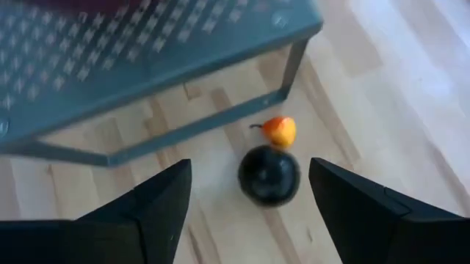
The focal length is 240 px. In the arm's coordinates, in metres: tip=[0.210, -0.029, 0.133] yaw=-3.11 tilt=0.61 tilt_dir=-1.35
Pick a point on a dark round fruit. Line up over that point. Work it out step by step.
Dark round fruit: at (268, 174)
Spot straight below the gripper: (262, 180)
Error right in the picture: about 0.005 m
Error up in the picture: about 0.005 m
Picture right, in the arm's axes = (cos(yaw), sin(yaw)) = (cos(-3.11), sin(-3.11)) = (-1.000, -0.032)
Picture up, in the arm's axes = (-sin(yaw), cos(yaw)) = (0.032, -1.000)
Move = error right * picture right + error up * picture up = 0.005 * (-1.000, -0.032) + 0.005 * (0.032, -1.000) = (-0.005, -0.005) m
New position = tip + move = (0.210, -0.029) + (-0.005, -0.005) = (0.205, -0.034) m
Length of the move = sqrt((-0.005)^2 + (-0.005)^2) = 0.007 m
Lined up already (within 0.02 m)? 0.007 < 0.02, so yes
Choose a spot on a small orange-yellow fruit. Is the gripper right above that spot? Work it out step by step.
Small orange-yellow fruit: at (279, 131)
Spot straight below the gripper: (262, 180)
Error right in the picture: about 0.017 m
Error up in the picture: about 0.046 m
Picture right, in the arm's axes = (cos(yaw), sin(yaw)) = (cos(-3.11), sin(-3.11)) = (-1.000, -0.032)
Picture up, in the arm's axes = (-sin(yaw), cos(yaw)) = (0.032, -1.000)
Move = error right * picture right + error up * picture up = 0.017 * (-1.000, -0.032) + 0.046 * (0.032, -1.000) = (-0.016, -0.047) m
New position = tip + move = (0.210, -0.029) + (-0.016, -0.047) = (0.194, -0.076) m
Length of the move = sqrt((-0.016)^2 + (-0.047)^2) = 0.050 m
Lined up (within 0.02 m)? 0.050 >= 0.02, so no
